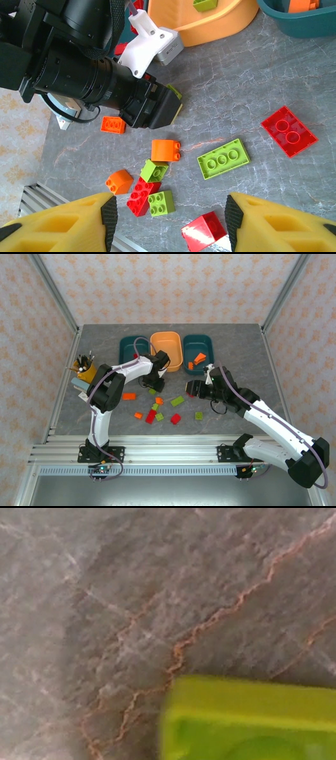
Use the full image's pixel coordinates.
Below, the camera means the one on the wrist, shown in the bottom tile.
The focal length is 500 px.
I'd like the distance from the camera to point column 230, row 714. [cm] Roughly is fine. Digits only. 7
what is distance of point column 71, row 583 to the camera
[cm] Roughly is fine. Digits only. 8
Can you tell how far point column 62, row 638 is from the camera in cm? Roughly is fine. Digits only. 8
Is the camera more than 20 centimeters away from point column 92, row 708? No
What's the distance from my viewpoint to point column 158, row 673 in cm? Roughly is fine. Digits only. 8
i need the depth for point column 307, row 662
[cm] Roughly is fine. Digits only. 8
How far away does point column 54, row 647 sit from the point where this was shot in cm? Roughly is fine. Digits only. 8
